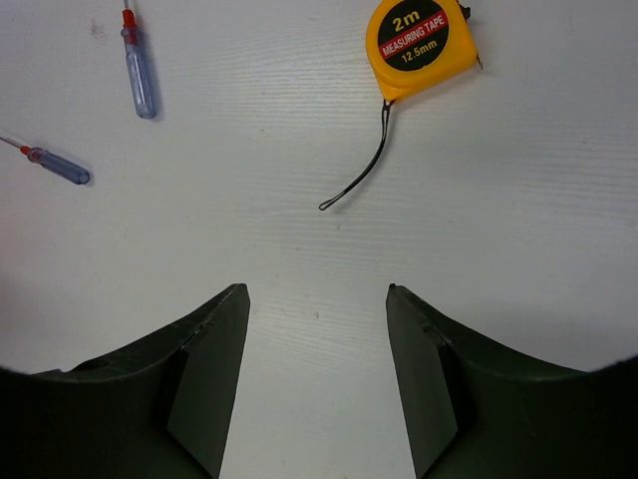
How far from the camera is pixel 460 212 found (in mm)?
243

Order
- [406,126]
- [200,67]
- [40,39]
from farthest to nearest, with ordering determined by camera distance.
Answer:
[40,39] → [200,67] → [406,126]

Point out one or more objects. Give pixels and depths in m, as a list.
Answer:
- yellow tape measure (416, 41): 0.220 m

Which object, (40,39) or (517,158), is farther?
(40,39)

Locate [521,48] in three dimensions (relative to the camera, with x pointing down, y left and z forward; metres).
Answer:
(-0.106, -0.116, 0.218)

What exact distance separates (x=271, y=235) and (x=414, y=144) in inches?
4.75

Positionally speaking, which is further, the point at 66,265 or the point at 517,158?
the point at 66,265

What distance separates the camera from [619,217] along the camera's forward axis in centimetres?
21.2

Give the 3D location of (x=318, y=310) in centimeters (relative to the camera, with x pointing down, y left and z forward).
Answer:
(5.4, -0.2, 28.9)

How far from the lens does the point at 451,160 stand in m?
0.241

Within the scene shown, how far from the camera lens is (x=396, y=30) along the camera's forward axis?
22.4cm

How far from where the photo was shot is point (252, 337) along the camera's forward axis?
1.033ft

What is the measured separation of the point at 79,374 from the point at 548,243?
0.786 ft

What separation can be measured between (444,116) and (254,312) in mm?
198

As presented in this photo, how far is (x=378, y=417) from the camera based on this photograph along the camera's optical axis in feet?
0.929

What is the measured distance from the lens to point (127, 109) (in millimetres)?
332

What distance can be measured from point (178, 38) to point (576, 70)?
27.2 centimetres

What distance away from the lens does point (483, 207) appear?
237mm
